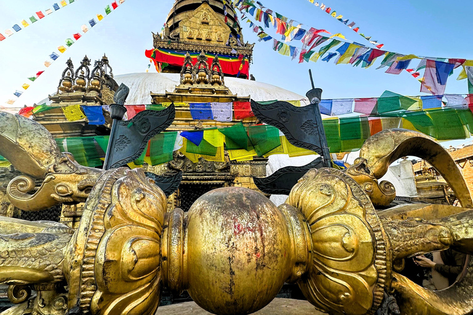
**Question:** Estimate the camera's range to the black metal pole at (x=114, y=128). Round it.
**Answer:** 494 cm

